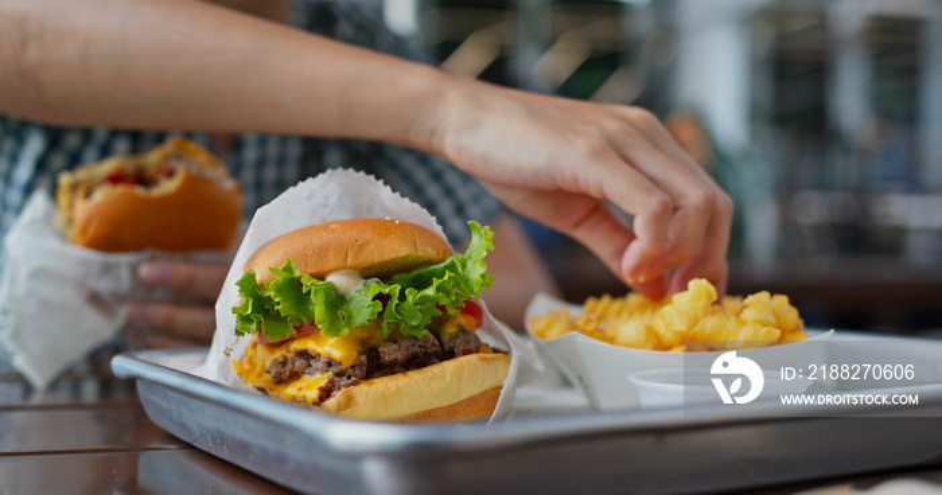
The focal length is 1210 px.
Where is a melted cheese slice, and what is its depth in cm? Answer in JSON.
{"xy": [322, 347], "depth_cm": 52.1}
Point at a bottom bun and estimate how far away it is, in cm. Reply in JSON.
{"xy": [428, 392], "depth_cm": 51.2}
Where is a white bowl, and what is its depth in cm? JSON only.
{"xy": [697, 388], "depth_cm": 50.6}
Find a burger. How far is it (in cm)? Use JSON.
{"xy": [370, 323], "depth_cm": 53.5}
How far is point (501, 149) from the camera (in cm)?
63.2
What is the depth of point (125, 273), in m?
0.763
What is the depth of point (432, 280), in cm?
53.7
